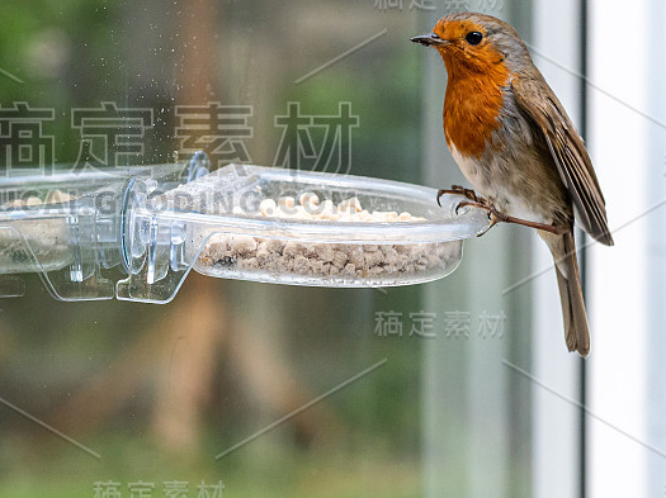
The robin bird at x=519, y=147 length in centimetres? Round it. -> I'd say 13 cm.
What's the minimum gripper opening that fits around the robin bird at x=519, y=147 in centimetres? Round it. -> 5 cm wide.
